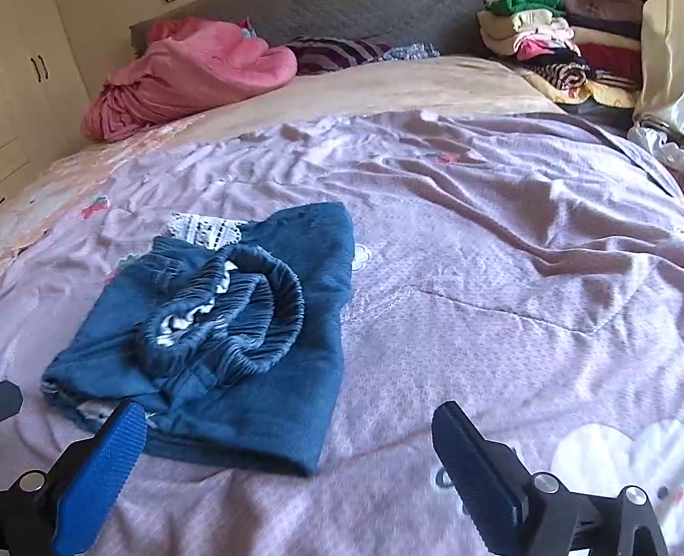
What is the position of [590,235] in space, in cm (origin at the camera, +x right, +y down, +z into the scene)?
(22.6, -4.2, 27.6)

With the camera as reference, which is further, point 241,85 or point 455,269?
point 241,85

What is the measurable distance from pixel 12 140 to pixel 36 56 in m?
0.712

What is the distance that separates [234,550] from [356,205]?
31.6cm

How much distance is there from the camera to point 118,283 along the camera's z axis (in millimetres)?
252

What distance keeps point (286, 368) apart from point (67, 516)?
0.493 feet

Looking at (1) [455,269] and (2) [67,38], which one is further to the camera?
(2) [67,38]

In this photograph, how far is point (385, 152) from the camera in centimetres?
49.3

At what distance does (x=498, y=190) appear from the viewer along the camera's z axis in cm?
35.9

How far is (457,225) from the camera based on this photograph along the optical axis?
1.092ft

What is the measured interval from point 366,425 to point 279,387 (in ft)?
0.164

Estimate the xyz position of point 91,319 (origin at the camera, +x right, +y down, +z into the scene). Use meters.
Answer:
(-0.175, 0.027, 0.214)

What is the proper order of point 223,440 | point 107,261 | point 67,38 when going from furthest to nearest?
point 67,38 → point 107,261 → point 223,440

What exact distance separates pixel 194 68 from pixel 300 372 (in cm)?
127.6

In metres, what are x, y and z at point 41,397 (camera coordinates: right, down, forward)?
(-0.242, 0.095, 0.214)

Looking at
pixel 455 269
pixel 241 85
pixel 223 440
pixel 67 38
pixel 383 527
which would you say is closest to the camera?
pixel 383 527

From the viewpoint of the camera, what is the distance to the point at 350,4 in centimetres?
158.6

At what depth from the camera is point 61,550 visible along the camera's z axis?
0.043 m

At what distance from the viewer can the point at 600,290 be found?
0.724ft

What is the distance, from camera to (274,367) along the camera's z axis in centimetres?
20.0

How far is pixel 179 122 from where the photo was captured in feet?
3.684

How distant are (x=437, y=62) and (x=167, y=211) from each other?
1352 mm

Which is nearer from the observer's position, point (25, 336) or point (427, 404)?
point (427, 404)
